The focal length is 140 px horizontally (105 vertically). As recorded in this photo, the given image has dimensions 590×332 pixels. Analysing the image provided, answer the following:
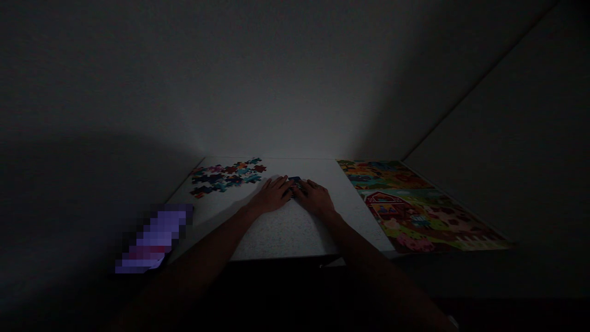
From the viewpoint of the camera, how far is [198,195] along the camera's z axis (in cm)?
42.4

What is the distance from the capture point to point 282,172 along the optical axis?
0.551m

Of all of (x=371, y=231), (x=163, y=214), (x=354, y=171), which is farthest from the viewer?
(x=354, y=171)

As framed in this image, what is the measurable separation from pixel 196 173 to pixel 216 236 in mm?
340

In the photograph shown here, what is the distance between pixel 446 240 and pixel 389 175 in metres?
0.309

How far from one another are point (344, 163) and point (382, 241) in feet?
1.290

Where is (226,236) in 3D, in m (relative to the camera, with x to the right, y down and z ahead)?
(-0.130, 0.184, 0.284)

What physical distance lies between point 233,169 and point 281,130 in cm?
29.6

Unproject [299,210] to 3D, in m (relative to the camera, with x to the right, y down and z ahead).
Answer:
(0.019, 0.162, 0.396)

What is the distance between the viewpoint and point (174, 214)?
13.50 inches

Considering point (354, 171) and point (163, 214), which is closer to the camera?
point (163, 214)

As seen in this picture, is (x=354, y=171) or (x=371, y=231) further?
(x=354, y=171)

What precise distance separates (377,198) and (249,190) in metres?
0.414

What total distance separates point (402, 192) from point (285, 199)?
42.1 cm

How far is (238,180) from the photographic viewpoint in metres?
0.491

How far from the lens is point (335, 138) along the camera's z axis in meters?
0.642

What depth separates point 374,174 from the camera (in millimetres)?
584

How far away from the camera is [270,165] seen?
1.913ft

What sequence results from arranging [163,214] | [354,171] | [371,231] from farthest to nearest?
[354,171]
[371,231]
[163,214]

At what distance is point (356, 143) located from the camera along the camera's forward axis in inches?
25.50

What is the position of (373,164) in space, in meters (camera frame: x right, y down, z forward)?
(0.374, -0.016, 0.660)

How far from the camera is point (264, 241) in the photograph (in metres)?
0.321
